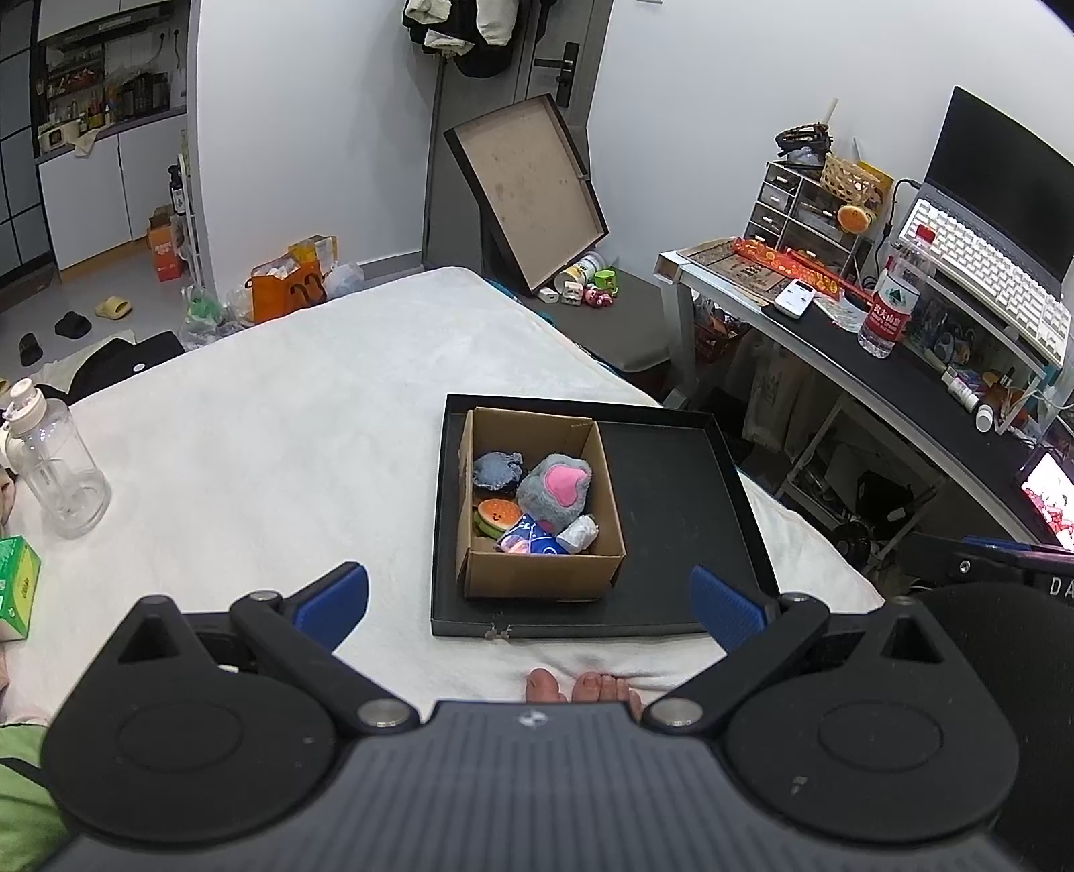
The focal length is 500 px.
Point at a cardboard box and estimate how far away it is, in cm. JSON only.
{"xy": [486, 573], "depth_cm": 46.9}
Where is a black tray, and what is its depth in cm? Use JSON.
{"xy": [680, 498], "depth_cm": 67.1}
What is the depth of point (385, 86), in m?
1.418
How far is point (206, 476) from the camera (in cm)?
57.6
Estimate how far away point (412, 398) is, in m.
0.744
